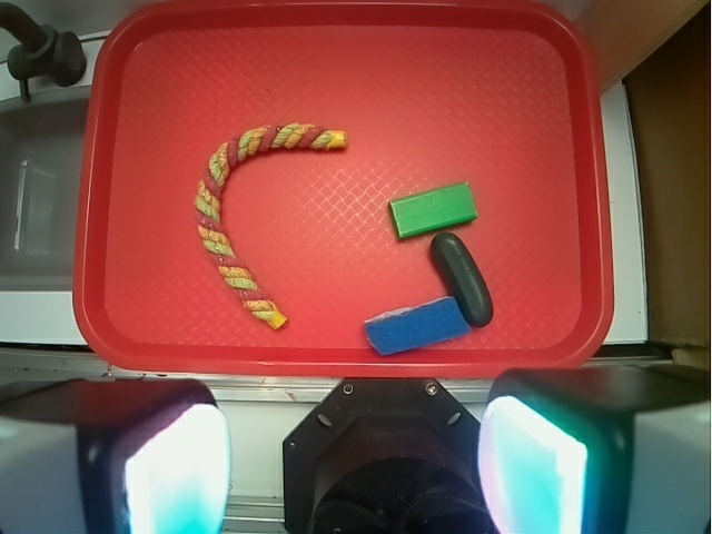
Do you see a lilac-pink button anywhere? No
Give the pixel coordinates of the tray. Not visible? Then just say none. (334, 345)
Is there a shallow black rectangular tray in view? No
Compute the depth of the blue sponge block in camera coordinates. Not visible? Then just say none. About 255 mm from the camera.
Give a pixel on the plastic pickle, and its distance along the optical axis in millimeters. Not visible? Then just say none. (463, 278), 252 mm
